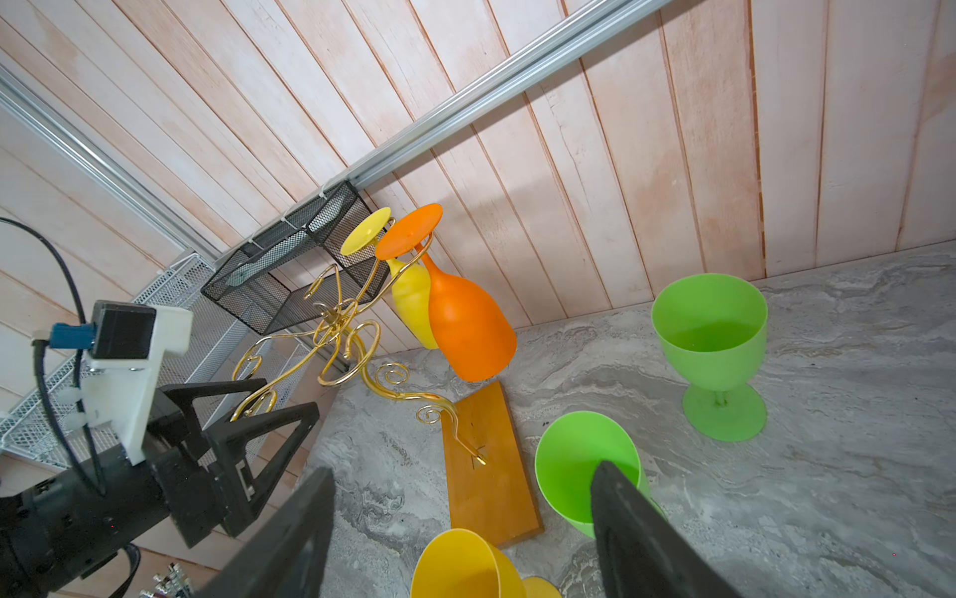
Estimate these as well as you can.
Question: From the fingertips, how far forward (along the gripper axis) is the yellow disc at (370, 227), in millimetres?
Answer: approximately 334 millimetres

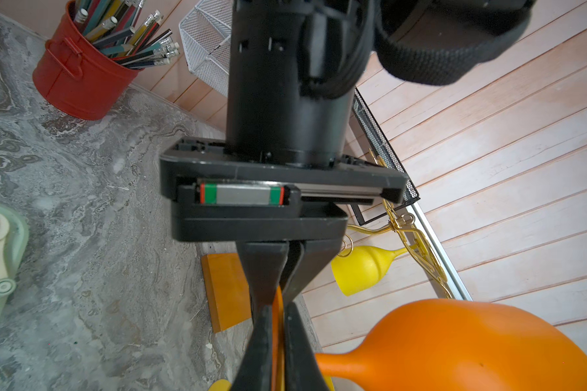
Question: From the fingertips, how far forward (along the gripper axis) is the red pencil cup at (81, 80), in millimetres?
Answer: approximately 264 millimetres

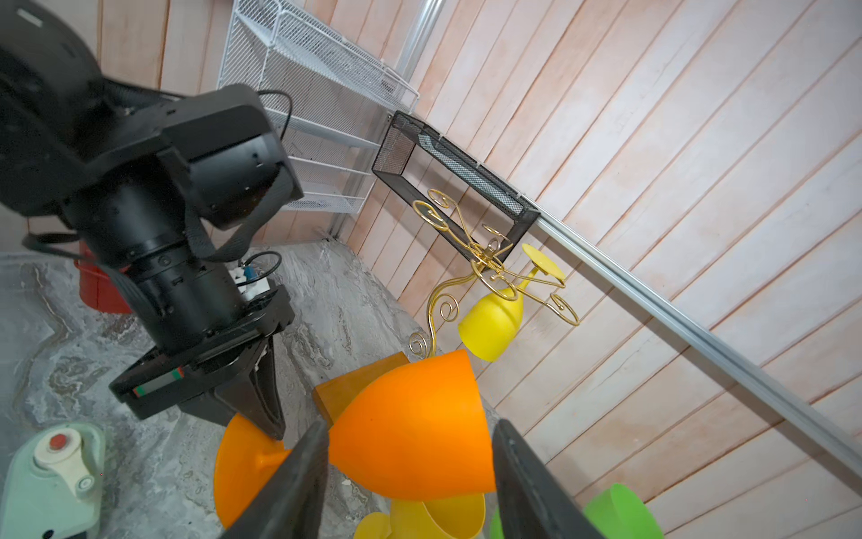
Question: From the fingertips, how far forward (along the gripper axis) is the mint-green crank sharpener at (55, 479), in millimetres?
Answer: approximately 82 millimetres

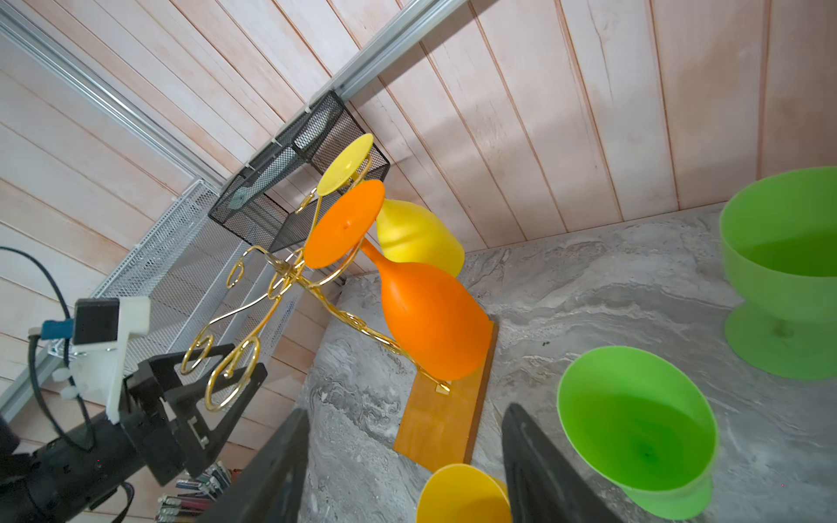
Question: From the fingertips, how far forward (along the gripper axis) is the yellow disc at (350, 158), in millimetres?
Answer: approximately 241 millimetres

